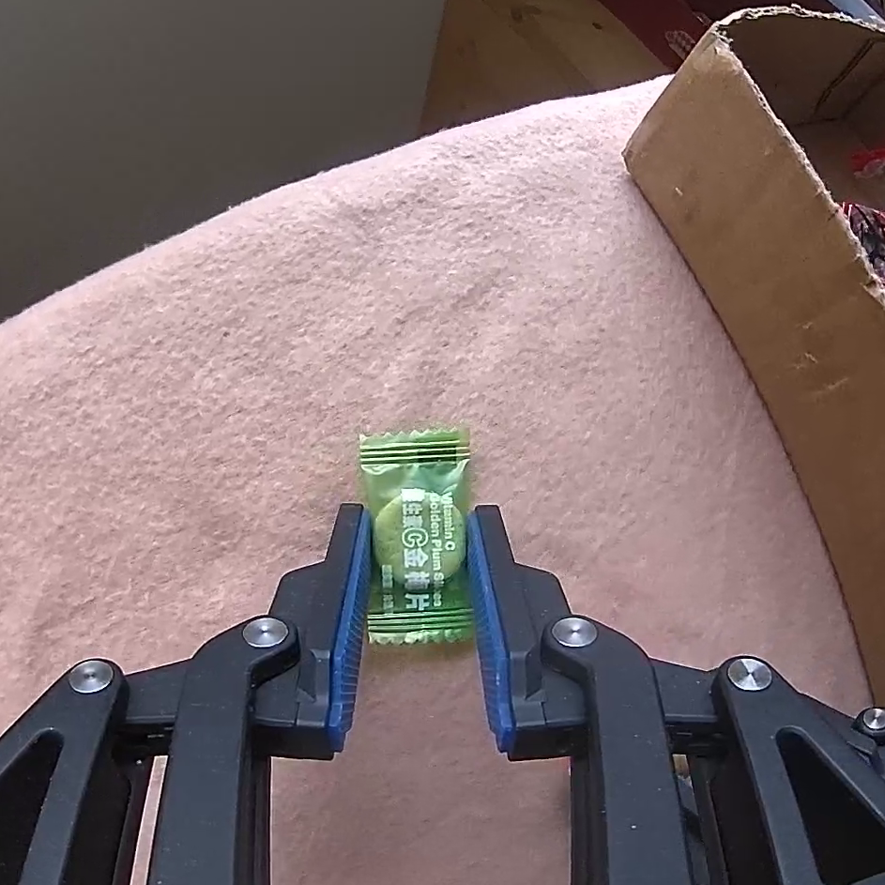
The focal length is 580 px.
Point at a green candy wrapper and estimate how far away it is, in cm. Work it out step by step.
Pixel: (417, 494)
Edges: (414, 431), (417, 643)
Size in the image = √((417 − 414)² + (643 − 431)²) = 212 px
Real size ≈ 4.7 cm
Distance = focal length × real size / size in the image = 580 × 4.7 / 212 = 12.9 cm
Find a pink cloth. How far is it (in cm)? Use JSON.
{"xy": [109, 477], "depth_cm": 11.8}
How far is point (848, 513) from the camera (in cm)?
12.4
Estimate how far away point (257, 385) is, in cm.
13.0
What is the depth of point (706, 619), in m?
0.130
